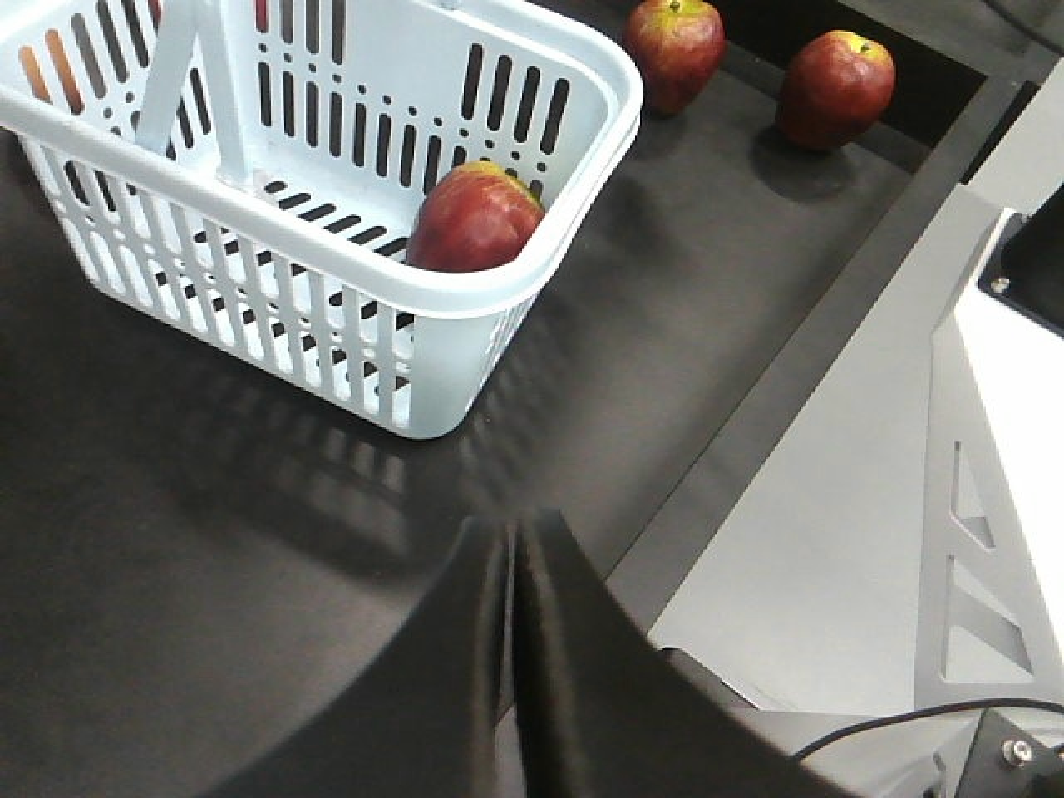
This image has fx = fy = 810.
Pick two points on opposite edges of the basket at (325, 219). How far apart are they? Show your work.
True size: about 23.3 cm
Edge pixels: (59, 219), (582, 219)
Size in the image = 582 - 59 = 523 px
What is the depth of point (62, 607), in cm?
35.4
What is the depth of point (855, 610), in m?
1.16
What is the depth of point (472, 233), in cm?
39.2
